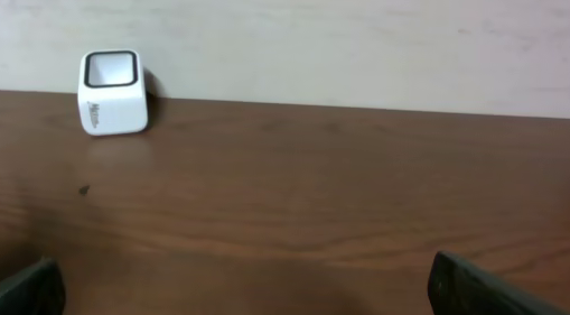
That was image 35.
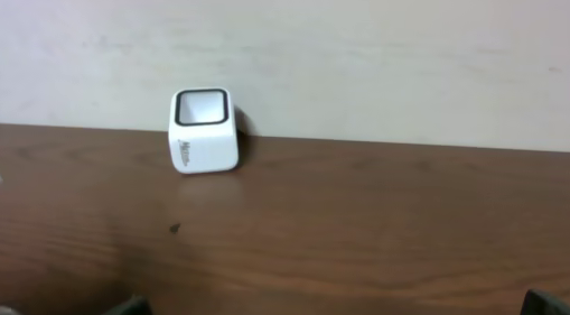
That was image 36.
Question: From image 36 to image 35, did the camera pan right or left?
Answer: right

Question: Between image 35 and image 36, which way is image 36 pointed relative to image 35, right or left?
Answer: left

